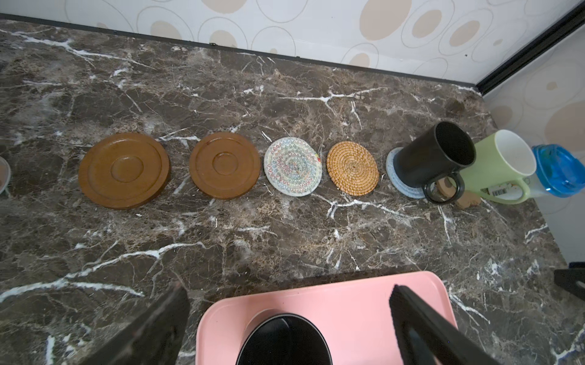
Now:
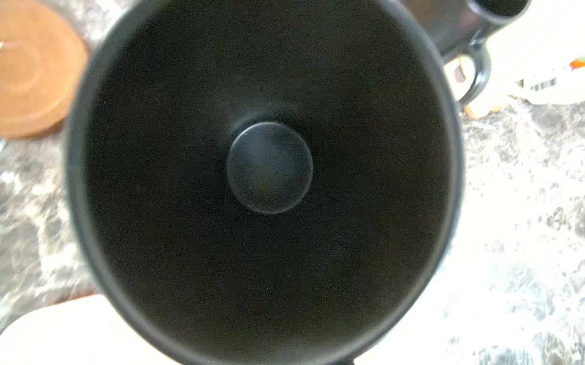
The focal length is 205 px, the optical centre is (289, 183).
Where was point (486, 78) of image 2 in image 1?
[463, 188]
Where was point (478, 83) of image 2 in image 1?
[459, 190]
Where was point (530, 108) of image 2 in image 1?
[496, 205]
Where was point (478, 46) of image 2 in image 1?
[455, 173]
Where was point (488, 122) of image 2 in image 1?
[471, 212]
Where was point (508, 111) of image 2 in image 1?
[482, 206]
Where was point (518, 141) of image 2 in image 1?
[493, 225]
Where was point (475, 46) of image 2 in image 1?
[454, 173]
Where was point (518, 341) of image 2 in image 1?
out of view
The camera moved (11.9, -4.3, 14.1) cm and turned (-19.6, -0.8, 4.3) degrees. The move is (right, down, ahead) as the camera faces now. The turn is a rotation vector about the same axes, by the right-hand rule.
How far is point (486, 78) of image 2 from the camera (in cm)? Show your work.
Match in image 1: (463, 188)
Lens distortion: small, but non-square pixels can throw off triangulation
Depth ≈ 16.7 cm
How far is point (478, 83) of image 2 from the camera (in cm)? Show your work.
Match in image 1: (459, 190)
Lens distortion: small, but non-square pixels can throw off triangulation
Depth ≈ 16.9 cm
